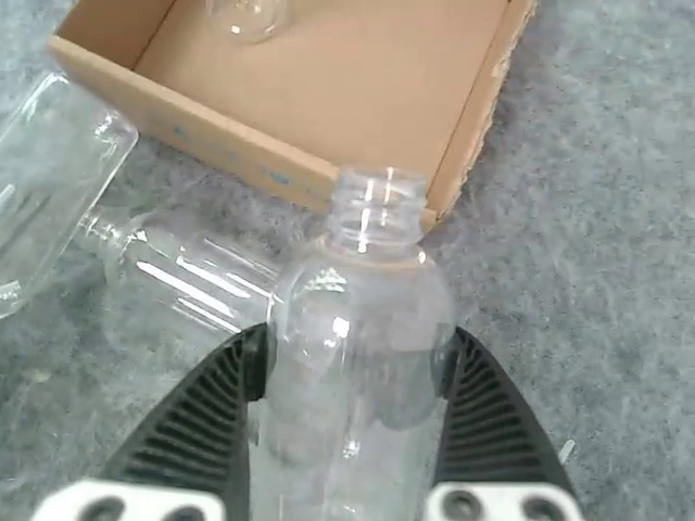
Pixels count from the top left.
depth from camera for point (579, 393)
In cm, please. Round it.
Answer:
Maybe 23 cm.
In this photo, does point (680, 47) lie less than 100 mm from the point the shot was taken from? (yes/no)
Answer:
no
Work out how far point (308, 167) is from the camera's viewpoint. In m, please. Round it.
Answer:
0.19 m from the camera.
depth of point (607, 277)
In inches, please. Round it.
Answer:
Roughly 10 in.
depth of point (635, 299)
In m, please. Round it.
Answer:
Estimated at 0.25 m.
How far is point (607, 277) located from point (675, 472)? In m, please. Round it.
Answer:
Roughly 0.10 m.
